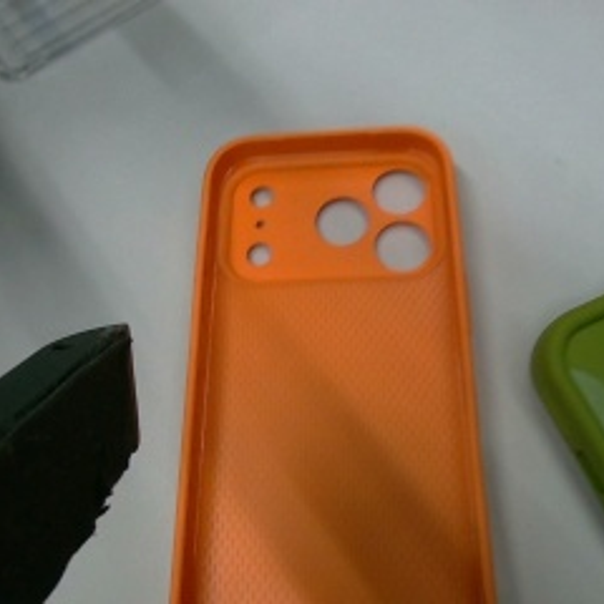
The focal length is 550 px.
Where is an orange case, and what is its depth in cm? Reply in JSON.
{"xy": [338, 378], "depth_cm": 15.2}
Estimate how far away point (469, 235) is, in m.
0.167
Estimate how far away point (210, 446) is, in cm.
14.8
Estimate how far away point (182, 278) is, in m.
0.170
